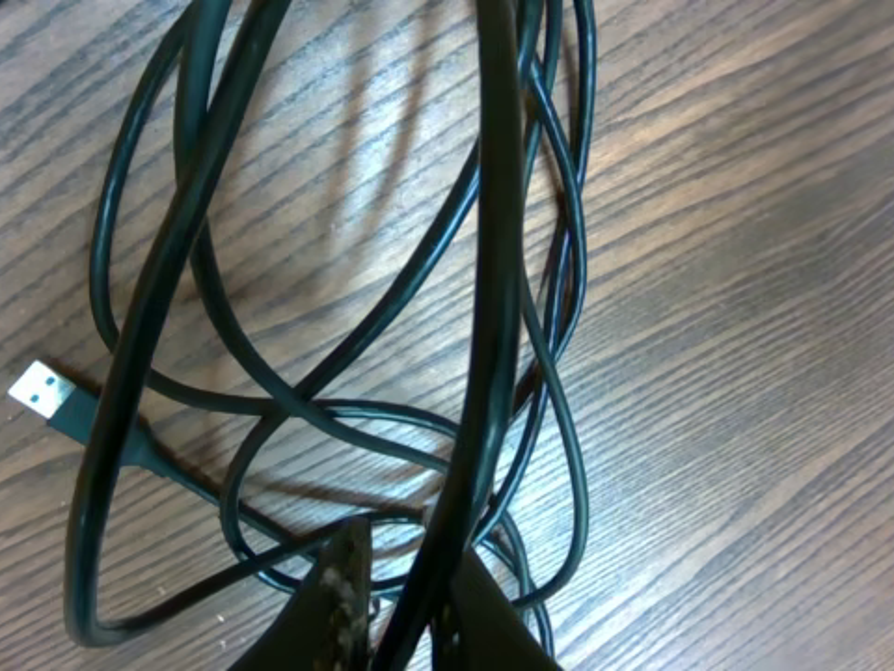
Prompt: How far are the gripper fingertips from the silver-tipped connector? Reply in plain English.
Response: Approximately 13.0cm.

